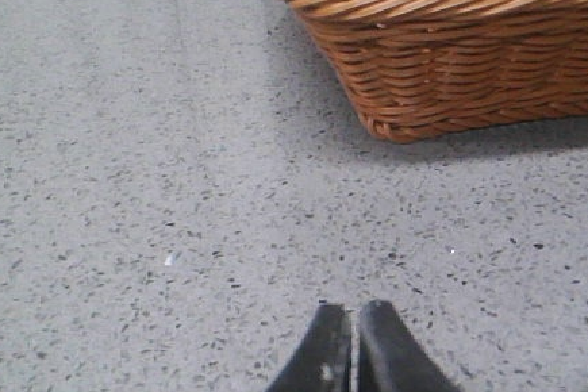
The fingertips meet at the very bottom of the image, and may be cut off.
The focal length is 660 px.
Q: Which way and how far, horizontally and vertically, to line the fingers up with the brown wicker basket seen at (525, 46)?
A: right 6.0 cm, up 4.0 cm
Q: Estimate how much forward motion is left before the fingertips come level with the brown wicker basket seen at (525, 46).
A: 12.4 cm
